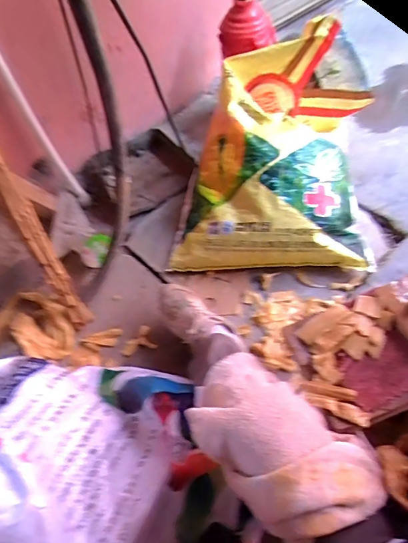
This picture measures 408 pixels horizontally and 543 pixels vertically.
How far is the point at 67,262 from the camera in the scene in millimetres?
1043

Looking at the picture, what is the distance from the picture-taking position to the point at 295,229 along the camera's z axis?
0.922 metres

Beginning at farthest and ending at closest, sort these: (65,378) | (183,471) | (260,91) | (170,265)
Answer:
(260,91) → (170,265) → (65,378) → (183,471)

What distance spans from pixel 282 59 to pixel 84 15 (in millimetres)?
712

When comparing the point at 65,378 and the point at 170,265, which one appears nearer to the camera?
the point at 65,378

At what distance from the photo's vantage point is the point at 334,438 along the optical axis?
18.05 inches

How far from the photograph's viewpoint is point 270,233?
3.032 ft

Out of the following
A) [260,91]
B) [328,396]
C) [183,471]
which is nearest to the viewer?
[328,396]

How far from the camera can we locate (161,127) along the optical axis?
127.6cm

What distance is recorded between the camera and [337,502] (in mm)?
406

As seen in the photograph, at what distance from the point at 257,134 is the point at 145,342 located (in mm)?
575

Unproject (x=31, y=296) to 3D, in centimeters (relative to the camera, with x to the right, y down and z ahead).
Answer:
(-44.5, 6.4, 100.7)

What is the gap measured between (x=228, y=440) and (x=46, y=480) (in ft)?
1.047

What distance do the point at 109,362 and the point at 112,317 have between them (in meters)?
0.116

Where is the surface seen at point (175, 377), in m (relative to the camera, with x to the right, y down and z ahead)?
(-0.059, 0.220, 0.811)

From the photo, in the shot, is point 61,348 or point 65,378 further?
point 61,348

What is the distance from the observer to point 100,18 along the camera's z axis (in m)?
0.940

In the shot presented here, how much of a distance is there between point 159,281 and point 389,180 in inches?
30.76

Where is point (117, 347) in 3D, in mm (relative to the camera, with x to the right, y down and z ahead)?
(-203, 178, 922)

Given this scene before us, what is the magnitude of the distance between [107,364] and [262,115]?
708 millimetres

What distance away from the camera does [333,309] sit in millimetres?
574

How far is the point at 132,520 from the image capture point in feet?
1.933

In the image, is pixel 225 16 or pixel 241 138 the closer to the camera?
pixel 241 138
